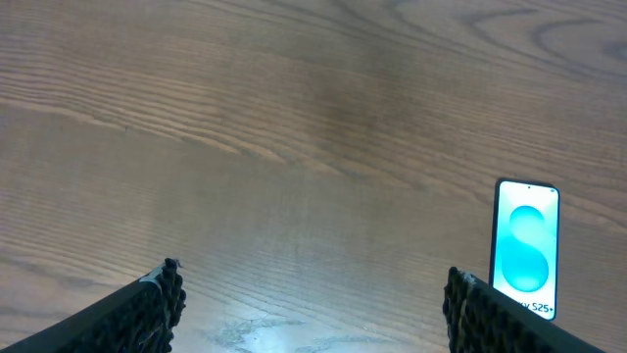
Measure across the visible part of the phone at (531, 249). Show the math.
Physical size ≈ 7.7 cm
Edges: (491, 248), (557, 250)
Size in pixels = √((557 − 491)² + (250 − 248)²) = 66 px
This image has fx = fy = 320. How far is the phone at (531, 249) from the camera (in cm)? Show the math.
Distance from the camera = focal length × physical size ÷ size in pixels = 320 × 7.7 ÷ 66 = 37.3 cm
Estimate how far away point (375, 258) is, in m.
0.38
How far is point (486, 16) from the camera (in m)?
0.44
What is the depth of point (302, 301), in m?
0.37
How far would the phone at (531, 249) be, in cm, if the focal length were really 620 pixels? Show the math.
Distance from the camera = focal length × physical size ÷ size in pixels = 620 × 7.7 ÷ 66 = 72.3 cm
